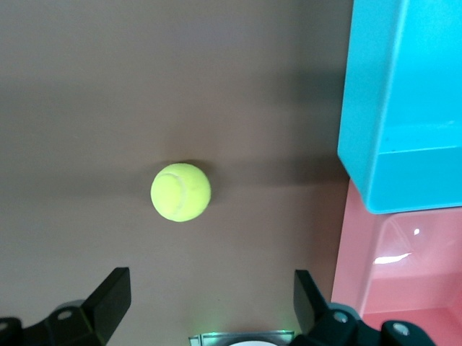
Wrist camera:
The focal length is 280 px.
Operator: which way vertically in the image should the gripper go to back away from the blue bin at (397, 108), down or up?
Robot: down
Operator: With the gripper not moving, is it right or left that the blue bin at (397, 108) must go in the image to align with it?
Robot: left
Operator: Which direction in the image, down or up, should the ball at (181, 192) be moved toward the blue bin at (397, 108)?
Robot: up
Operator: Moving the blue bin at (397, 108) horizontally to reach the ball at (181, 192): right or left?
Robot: left
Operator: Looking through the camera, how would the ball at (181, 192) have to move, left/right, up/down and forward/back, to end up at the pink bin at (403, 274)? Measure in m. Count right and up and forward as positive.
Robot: [0.339, -0.147, 0.156]
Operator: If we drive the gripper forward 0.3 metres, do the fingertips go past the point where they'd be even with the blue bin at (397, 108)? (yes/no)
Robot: yes
